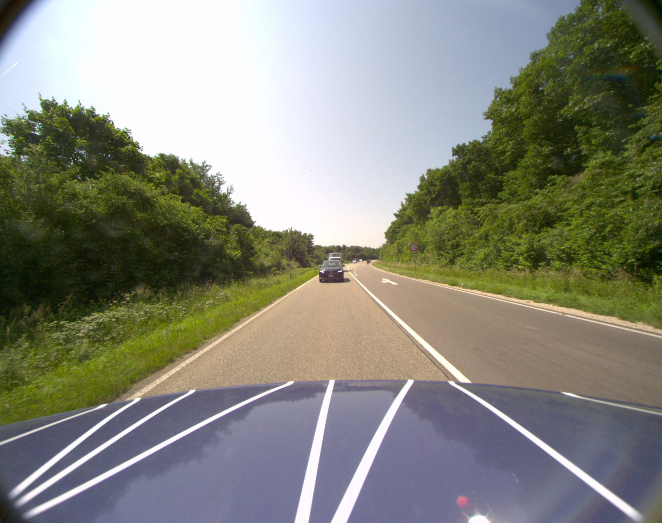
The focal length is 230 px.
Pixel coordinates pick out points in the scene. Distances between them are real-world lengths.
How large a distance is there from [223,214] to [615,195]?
40.3 meters

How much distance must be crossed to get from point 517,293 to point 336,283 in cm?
1108

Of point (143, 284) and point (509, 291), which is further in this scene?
point (143, 284)

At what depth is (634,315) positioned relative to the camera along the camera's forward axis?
533 cm

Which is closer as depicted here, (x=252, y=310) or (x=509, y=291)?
(x=252, y=310)

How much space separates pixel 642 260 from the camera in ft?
26.9

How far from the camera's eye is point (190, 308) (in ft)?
26.6

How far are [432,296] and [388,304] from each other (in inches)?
102

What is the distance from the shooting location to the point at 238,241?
1848cm

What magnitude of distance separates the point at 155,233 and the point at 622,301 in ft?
56.9

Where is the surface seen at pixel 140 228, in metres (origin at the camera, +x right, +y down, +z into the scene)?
(-9.02, -1.65, 10.90)

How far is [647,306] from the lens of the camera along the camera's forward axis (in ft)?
20.3

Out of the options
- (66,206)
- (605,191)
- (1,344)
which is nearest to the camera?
(1,344)

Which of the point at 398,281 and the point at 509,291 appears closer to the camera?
the point at 509,291

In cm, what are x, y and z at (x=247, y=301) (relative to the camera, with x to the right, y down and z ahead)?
(-385, 168, 1054)

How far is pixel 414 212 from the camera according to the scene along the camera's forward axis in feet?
156

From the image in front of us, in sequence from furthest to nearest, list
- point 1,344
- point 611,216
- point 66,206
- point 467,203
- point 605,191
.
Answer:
point 467,203
point 605,191
point 611,216
point 66,206
point 1,344

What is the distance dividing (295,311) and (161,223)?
7.82 meters

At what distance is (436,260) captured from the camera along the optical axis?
85.8 ft

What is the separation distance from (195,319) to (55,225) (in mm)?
4641

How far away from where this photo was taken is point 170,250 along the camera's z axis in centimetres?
1203

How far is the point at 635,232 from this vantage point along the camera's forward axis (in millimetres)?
8686

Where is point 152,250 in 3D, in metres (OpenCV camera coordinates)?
(-7.70, -0.59, 9.94)
